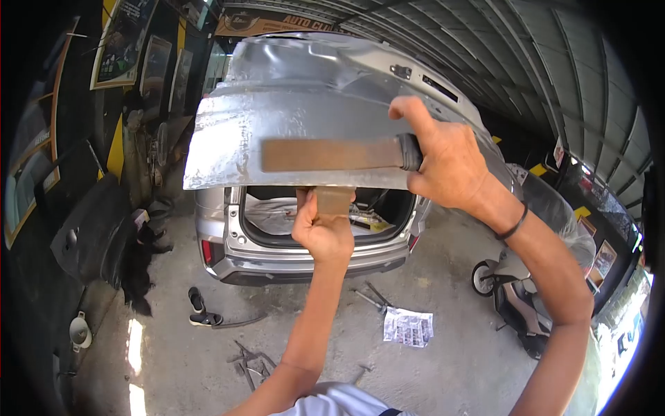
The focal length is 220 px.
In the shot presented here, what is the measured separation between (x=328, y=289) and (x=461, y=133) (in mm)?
254

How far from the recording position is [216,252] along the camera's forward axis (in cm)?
100.7

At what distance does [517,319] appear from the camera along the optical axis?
180.7 centimetres

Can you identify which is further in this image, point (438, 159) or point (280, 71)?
point (280, 71)

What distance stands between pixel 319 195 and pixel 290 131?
0.09 metres

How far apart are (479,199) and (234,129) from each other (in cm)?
29.2

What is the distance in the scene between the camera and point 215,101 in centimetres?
22.9

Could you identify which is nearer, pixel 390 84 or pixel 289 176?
pixel 289 176

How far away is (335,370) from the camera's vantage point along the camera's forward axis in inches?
48.95

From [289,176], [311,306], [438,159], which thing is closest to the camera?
[438,159]

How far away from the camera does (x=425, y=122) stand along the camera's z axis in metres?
0.15

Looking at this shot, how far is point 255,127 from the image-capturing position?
24.1 cm

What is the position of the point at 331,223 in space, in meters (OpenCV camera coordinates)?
(-0.001, 0.005, 0.304)

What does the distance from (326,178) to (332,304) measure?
0.18 m

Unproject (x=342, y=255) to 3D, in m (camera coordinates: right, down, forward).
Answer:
(0.013, 0.048, 0.287)

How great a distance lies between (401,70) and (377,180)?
1.366 ft

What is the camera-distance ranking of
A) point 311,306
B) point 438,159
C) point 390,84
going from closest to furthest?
point 438,159
point 311,306
point 390,84

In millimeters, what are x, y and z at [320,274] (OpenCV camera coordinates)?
(-16, 74, 283)

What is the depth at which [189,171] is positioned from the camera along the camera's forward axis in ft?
0.70

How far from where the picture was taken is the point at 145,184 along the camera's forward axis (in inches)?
73.62

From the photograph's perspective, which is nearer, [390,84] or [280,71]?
[280,71]

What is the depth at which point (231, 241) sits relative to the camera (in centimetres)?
104.9

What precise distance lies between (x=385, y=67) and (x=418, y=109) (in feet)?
1.49
